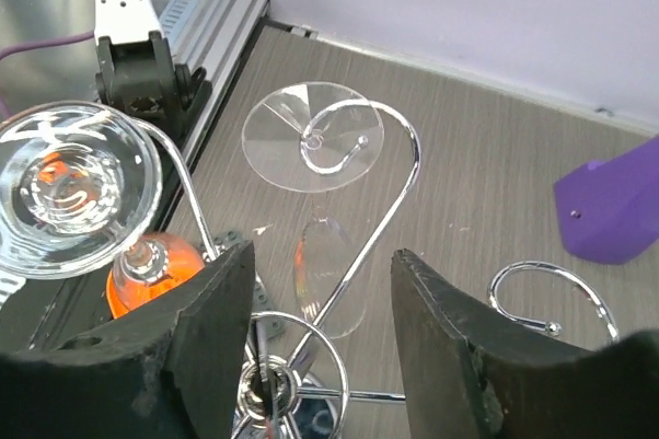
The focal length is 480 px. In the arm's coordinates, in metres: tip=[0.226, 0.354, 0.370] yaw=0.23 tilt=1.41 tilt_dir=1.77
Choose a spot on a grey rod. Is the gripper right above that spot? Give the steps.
Grey rod: at (382, 397)
Spot straight below the gripper: (264, 403)
Gap right in the picture ≈ 0.116 m
Gap up in the picture ≈ 0.008 m
Picture right, in the arm's axes = (cos(yaw), sin(yaw)) = (cos(0.23), sin(0.23)) = (0.974, 0.228)
Picture up, in the arm's axes = (-sin(yaw), cos(yaw)) = (-0.228, 0.974)
Move = gap right * picture right + gap up * picture up = 0.116 * (0.974, 0.228) + 0.008 * (-0.228, 0.974) = (0.111, 0.034) m
Target = tip + move = (0.226, 0.354) + (0.111, 0.034) = (0.337, 0.388) m
Distance to move = sqrt(0.111^2 + 0.034^2) = 0.116 m
Lined up (within 0.02 m)? 0.116 >= 0.02, so no
